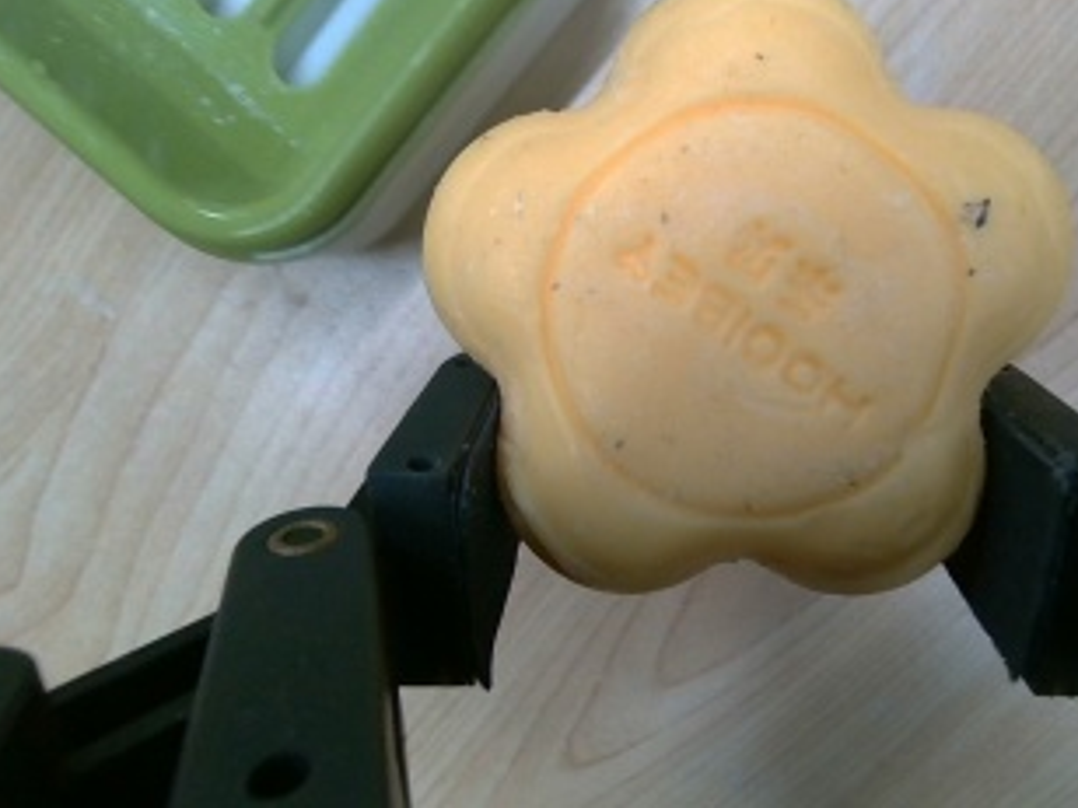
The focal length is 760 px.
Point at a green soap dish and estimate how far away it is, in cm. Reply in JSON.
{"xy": [271, 96], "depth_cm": 13.4}
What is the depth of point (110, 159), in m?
0.108
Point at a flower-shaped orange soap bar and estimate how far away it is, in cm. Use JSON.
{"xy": [750, 253], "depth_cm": 6.1}
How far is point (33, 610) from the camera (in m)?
0.166
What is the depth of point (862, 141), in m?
0.060
